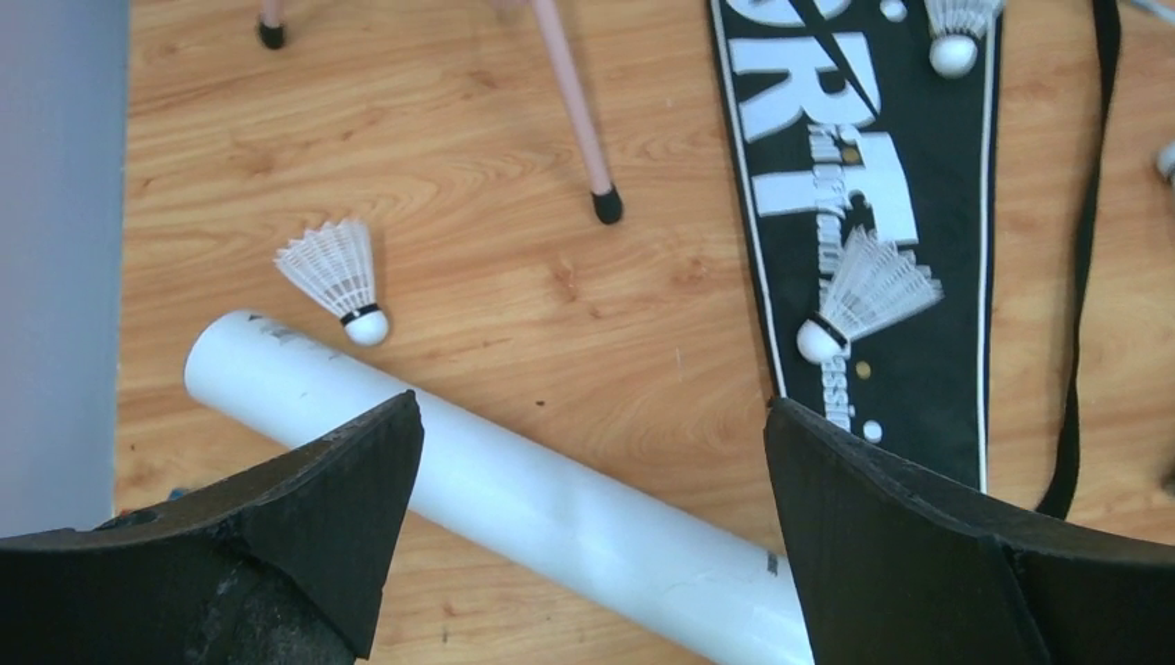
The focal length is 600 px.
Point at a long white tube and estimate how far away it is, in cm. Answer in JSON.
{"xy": [683, 578], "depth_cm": 30.2}
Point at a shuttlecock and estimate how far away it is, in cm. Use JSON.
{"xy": [324, 262], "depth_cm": 38.3}
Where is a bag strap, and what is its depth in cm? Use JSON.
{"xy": [1055, 495], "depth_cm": 35.6}
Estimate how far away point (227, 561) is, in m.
0.07
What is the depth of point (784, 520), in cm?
13.4
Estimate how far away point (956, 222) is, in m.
0.39
